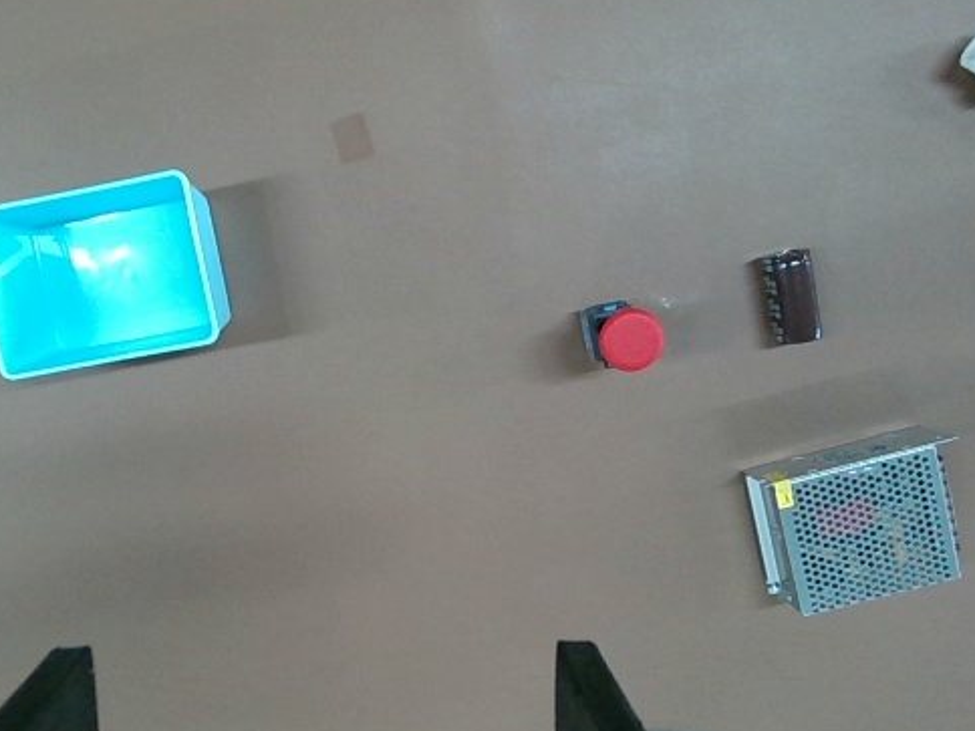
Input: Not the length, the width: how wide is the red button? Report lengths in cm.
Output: Close to 3.9 cm.
